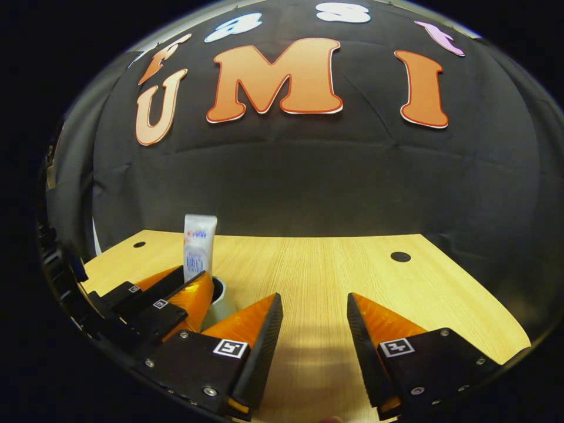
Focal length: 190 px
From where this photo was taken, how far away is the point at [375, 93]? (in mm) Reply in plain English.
The point at [375, 93] lies at roughly 329 mm from the camera.
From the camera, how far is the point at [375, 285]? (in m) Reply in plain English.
The camera is separated from the point at [375, 285] by 0.287 m.
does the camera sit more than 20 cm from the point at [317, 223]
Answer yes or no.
yes
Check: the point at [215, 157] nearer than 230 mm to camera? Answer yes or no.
no
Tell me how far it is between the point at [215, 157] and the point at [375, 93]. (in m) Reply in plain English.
The distance from the point at [215, 157] to the point at [375, 93] is 0.456 m.
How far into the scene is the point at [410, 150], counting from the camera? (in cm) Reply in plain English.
Seen from the camera, the point at [410, 150] lies at a depth of 37.3 cm.
